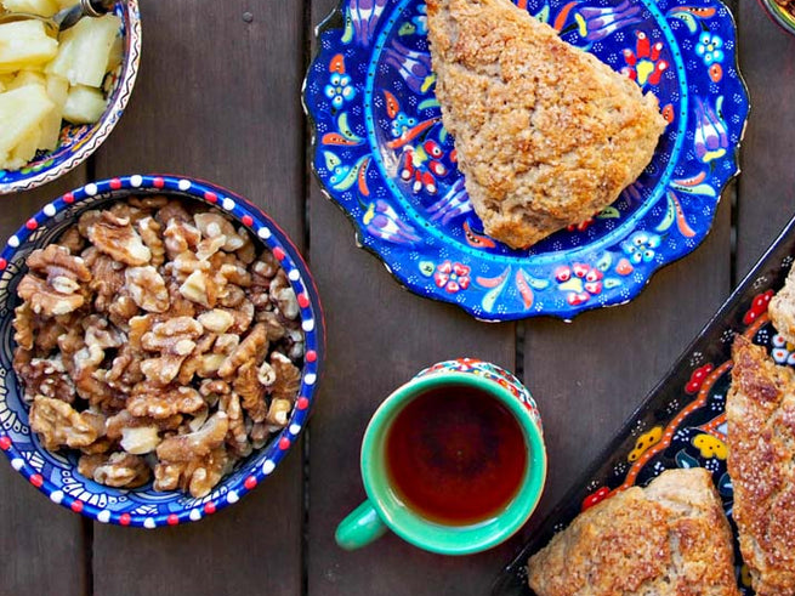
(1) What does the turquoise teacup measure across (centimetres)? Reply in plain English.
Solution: The width of the turquoise teacup is 7.8 cm.
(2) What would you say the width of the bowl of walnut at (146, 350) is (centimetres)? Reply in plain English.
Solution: The width of the bowl of walnut at (146, 350) is 14.9 cm.
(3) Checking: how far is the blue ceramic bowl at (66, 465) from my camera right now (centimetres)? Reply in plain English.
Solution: The camera sees the blue ceramic bowl at (66, 465) at a depth of 60.2 cm.
